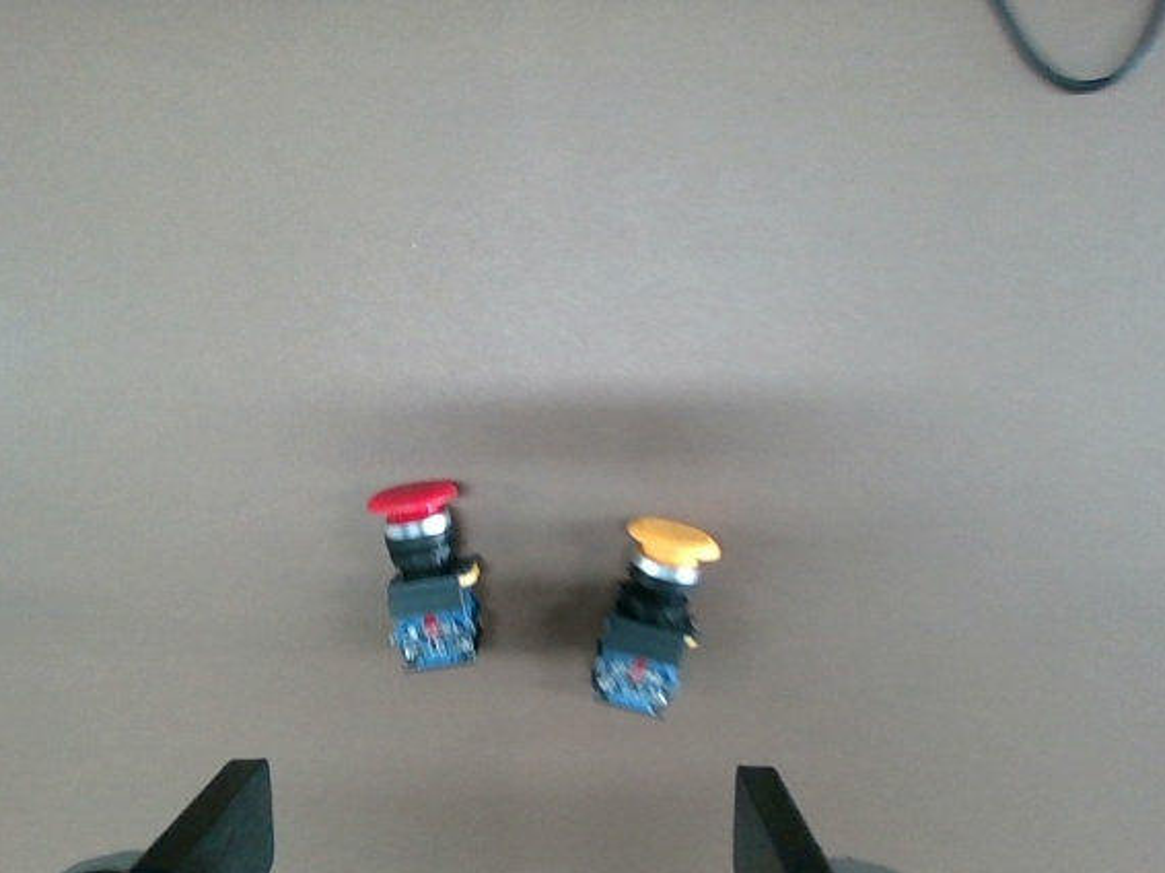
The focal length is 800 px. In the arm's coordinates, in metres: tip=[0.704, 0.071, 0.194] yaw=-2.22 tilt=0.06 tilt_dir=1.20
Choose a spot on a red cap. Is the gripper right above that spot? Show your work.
Red cap: pixel (408, 503)
Going straight down, the gripper lands at: (559, 569)
Offset right in the picture ≈ -0.061 m
Offset up in the picture ≈ 0.035 m
Picture right, in the arm's axes = (cos(yaw), sin(yaw)) = (cos(-2.22), sin(-2.22)) = (-0.605, -0.797)
Picture up, in the arm's axes = (-sin(yaw), cos(yaw)) = (0.797, -0.605)
Move = offset right × picture right + offset up × picture up = -0.061 × (-0.605, -0.797) + 0.035 × (0.797, -0.605) = (0.065, 0.027) m
Goal = tip + move = (0.704, 0.071) + (0.065, 0.027) = (0.769, 0.098) m
Length of the move = √(0.065² + 0.027²) = 0.070 m
Lined up (within 0.02 m)? 0.070 ≥ 0.02, so no
